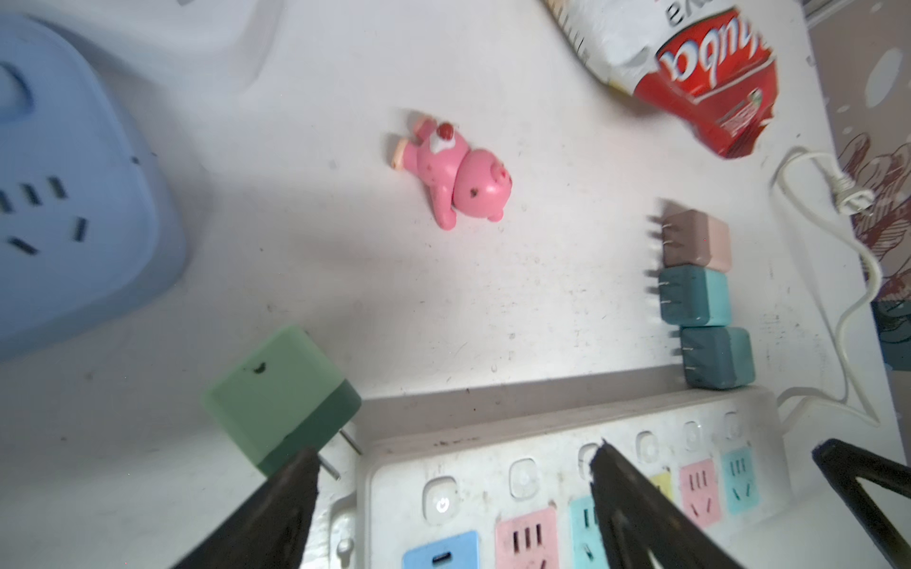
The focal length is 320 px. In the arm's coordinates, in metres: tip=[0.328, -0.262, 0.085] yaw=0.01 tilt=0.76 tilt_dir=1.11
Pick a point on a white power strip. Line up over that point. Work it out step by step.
White power strip: at (447, 484)
Spot straight below the gripper: (390, 414)
Gap right in the picture ~ 0.018 m
Gap up in the picture ~ -0.022 m
Picture right, in the arm's axes = (cos(yaw), sin(yaw)) = (cos(0.01), sin(0.01)) = (1.000, 0.010)
Picture up, in the arm's axes = (-sin(yaw), cos(yaw)) = (-0.010, 1.000)
Move = gap right * picture right + gap up * picture up = 0.018 * (1.000, 0.010) + (-0.022) * (-0.010, 1.000) = (0.018, -0.022) m
Target = tip + move = (0.328, -0.262) + (0.018, -0.022) = (0.346, -0.284) m
Distance to move = sqrt(0.018**2 + (-0.022)**2) = 0.028 m
Lined up to begin with (within 0.02 m)? 0.028 >= 0.02, so no
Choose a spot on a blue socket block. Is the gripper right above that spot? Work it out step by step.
Blue socket block: at (691, 287)
Spot straight below the gripper: (390, 414)
Gap right in the picture ~ 0.210 m
Gap up in the picture ~ 0.070 m
Picture right, in the arm's axes = (cos(yaw), sin(yaw)) = (cos(0.01), sin(0.01)) = (1.000, 0.010)
Picture up, in the arm's axes = (-sin(yaw), cos(yaw)) = (-0.010, 1.000)
Move = gap right * picture right + gap up * picture up = 0.210 * (1.000, 0.010) + 0.070 * (-0.010, 1.000) = (0.209, 0.072) m
Target = tip + move = (0.328, -0.262) + (0.209, 0.072) = (0.537, -0.190) m
Distance to move = sqrt(0.209**2 + 0.072**2) = 0.221 m
Lined up (within 0.02 m)? 0.221 >= 0.02, so no
